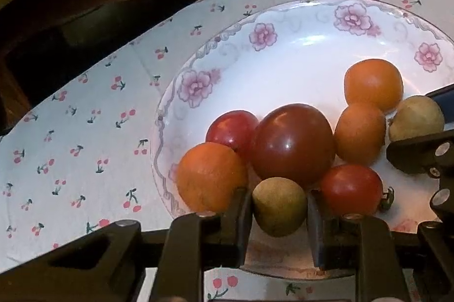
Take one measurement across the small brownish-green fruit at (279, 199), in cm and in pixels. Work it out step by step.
Actual span ≈ 2.5 cm
Opposite edges: (277, 177), (284, 236)
Span in pixels = √((284 - 277)² + (236 - 177)²) = 59 px
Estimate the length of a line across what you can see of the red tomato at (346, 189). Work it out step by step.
Actual span ≈ 2.8 cm
Opposite edges: (319, 189), (383, 189)
Span in pixels = 383 - 319 = 64 px
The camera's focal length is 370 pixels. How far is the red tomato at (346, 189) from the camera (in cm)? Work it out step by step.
Distance = focal length × actual span / span in pixels = 370 × 2.8 / 64 = 16.2 cm
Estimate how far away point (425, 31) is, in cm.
20.4
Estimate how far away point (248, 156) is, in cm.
18.2
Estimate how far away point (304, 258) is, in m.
0.151
